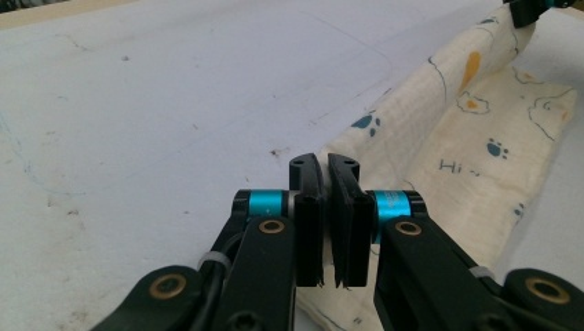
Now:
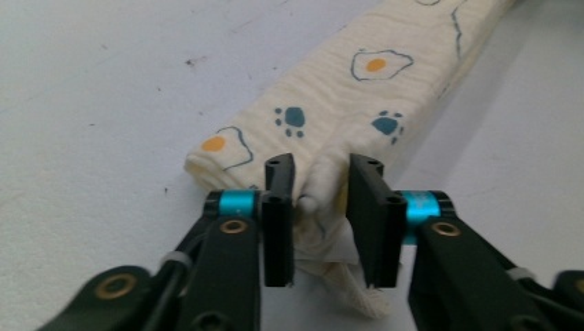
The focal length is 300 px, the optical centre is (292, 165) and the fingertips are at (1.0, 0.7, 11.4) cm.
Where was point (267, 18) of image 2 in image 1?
[344, 111]
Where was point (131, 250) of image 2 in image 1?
out of view
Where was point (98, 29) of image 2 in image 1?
[190, 107]
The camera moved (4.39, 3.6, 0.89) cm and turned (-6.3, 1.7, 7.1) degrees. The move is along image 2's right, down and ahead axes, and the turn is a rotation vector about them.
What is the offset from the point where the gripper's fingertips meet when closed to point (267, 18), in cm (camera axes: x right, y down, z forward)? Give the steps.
Same point in image 1: (344, 111)
Lens distortion: small
Without the rotation = (344, 111) rotated by (6.3, -1.7, -7.1) degrees = (327, 71)
Shift in x = 327 - 267 = 60 px
Pixels from centre = 327 - 292 = 35 px
Depth = (focal length * move right - pixels from centre * move ahead) / shift = (300 * 4.39 - 35 * 0.89) / 60 = (1317 - 31.15) / 60 = 1285.85 / 60 = 21.4 cm
Right of the camera = (x - centre x) * depth / focal length = (267 - 292) * 21.4 / 300 = -1.8 cm
Down from the camera = (y - centre y) * depth / focal length = (18 - 165) * 21.4 / 300 = -10.5 cm
Offset = (right, down, depth) - fingertips = (-1.8, -10.5, 21.4) - (1.0, 0.7, 11.4) = (-2.8, -11.2, 10.0) cm
Between the fingers? no
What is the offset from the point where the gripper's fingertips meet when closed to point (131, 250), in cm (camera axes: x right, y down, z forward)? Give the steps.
Same point in image 1: out of view, so can't triangulate
Estimated depth: about 11.9 cm
Right of the camera = (x - centre x) * depth / focal length = (131 - 292) * 11.9 / 300 = -6.4 cm
Down from the camera = (y - centre y) * depth / focal length = (250 - 165) * 11.9 / 300 = 3.4 cm
Offset = (right, down, depth) - fingertips = (-6.4, 3.4, 11.9) - (1.0, 0.7, 11.4) = (-7.4, 2.7, 0.5) cm
Between the fingers? no
